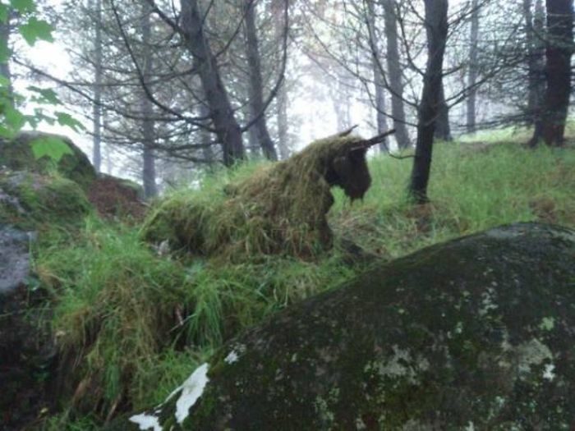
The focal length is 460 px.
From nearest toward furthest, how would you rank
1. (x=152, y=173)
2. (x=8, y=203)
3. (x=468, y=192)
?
(x=8, y=203) → (x=468, y=192) → (x=152, y=173)

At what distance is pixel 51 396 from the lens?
289 cm

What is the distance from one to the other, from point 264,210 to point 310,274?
2.57 ft

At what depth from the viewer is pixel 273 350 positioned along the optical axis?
1.57 m

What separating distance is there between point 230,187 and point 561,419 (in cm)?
333

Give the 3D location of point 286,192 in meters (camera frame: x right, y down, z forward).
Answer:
(-0.01, -0.19, 3.76)

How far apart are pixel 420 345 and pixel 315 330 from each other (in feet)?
1.16

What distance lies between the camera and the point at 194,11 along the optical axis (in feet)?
21.3

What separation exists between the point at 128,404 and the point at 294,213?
1.79 metres

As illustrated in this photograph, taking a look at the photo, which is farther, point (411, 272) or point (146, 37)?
point (146, 37)

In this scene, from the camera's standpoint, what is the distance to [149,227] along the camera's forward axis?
4.03 metres

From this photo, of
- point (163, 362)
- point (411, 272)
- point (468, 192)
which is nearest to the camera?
point (411, 272)

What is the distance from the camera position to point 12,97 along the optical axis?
2.91m

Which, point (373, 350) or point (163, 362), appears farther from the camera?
point (163, 362)

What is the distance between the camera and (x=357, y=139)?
12.2 ft

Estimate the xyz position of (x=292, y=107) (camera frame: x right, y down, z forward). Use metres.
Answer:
(0.29, -7.01, 29.50)

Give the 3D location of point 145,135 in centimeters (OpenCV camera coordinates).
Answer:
(-220, -124, 708)

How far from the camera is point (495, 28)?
6.88 m

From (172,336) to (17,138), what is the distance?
15.3 feet

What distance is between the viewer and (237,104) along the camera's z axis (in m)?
15.8

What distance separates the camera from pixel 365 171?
154 inches

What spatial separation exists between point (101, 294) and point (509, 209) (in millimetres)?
3650

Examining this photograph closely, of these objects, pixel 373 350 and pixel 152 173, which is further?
pixel 152 173
